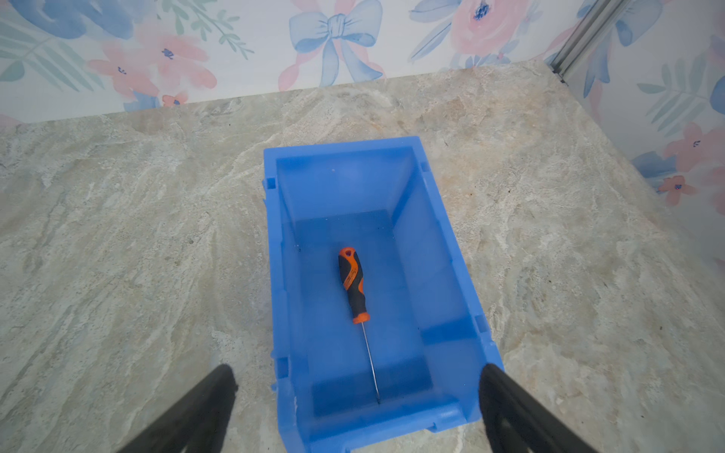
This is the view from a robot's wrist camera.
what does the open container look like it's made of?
Plastic
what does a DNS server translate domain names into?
IP addresses
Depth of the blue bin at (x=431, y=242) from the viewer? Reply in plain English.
The camera is 23.5 centimetres from the blue bin at (x=431, y=242).
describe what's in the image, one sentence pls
A blue bin with a tool lying in it sits on a stone-look surface next to floral-patterned walls, with two dark gripper fingers at the bottom edge.
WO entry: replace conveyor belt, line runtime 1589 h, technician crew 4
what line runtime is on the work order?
1589 h
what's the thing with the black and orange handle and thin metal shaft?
It's a screwdriver.
